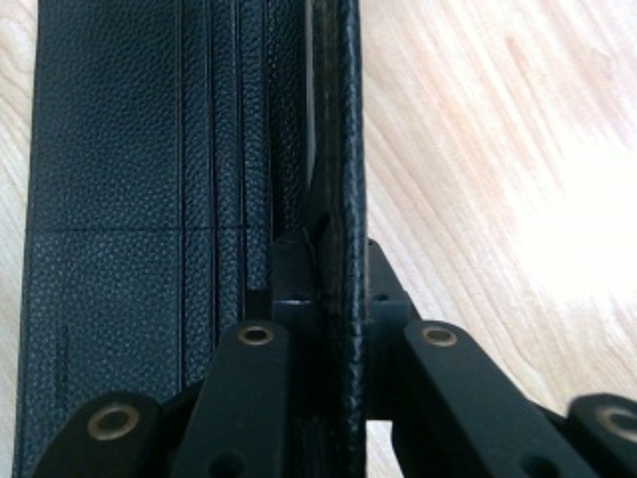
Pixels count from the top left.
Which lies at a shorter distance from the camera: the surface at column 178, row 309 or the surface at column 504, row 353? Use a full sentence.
Between the surface at column 504, row 353 and the surface at column 178, row 309, the nearer to the camera turns out to be the surface at column 178, row 309.
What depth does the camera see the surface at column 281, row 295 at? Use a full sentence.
The distance between the lens and the surface at column 281, row 295 is 78 mm.
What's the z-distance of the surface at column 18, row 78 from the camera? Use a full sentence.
Measured from the camera, the surface at column 18, row 78 is 153 mm away.
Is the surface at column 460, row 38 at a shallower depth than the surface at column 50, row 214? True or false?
False
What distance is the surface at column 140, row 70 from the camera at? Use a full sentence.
The estimated depth of the surface at column 140, row 70 from the camera is 149 mm.
